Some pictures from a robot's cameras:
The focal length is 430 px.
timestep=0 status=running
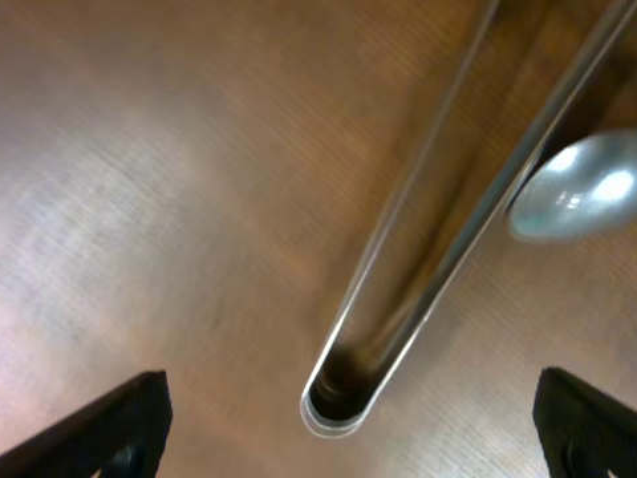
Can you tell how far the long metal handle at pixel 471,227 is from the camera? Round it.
5 inches
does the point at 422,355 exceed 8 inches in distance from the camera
no
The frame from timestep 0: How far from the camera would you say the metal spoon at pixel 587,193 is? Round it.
4 inches
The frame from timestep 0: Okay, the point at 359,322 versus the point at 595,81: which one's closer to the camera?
the point at 595,81
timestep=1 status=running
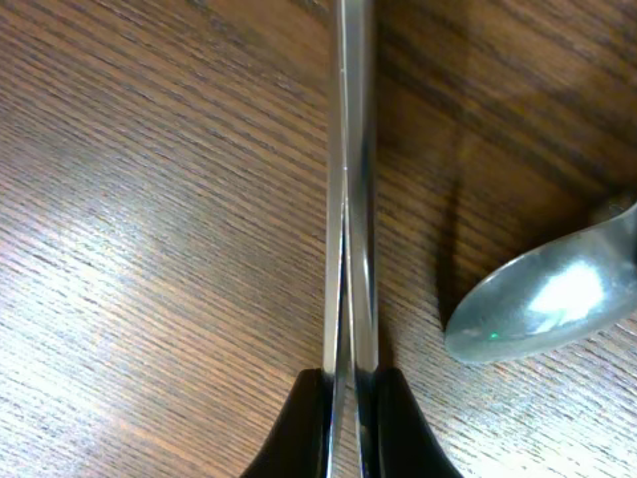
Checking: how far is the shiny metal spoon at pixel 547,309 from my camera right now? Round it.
3 inches
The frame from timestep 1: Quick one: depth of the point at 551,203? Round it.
3 inches
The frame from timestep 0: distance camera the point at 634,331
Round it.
5 inches
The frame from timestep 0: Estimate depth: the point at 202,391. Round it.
7 inches
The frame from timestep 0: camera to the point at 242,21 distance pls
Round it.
5 inches
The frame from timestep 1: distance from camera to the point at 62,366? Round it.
5 inches
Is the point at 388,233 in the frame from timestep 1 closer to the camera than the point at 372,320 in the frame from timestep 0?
yes
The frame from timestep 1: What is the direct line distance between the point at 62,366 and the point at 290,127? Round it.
3 inches
